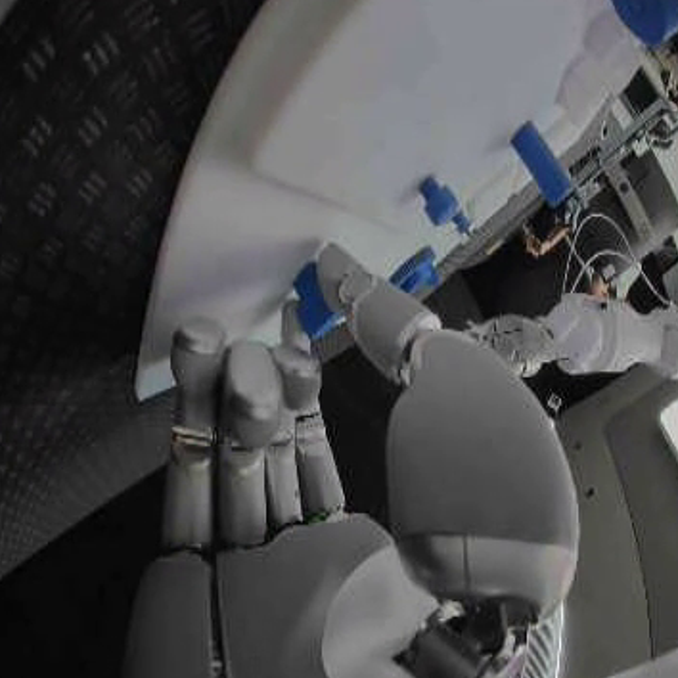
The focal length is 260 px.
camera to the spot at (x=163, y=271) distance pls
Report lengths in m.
0.064 m

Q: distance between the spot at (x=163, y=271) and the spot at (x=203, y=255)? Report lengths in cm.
1.3 cm

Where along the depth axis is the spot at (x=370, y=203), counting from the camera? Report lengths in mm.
86 mm

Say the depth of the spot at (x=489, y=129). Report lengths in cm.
8.5 cm

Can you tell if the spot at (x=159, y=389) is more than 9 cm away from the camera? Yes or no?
Yes

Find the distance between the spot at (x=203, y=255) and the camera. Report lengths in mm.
72 mm

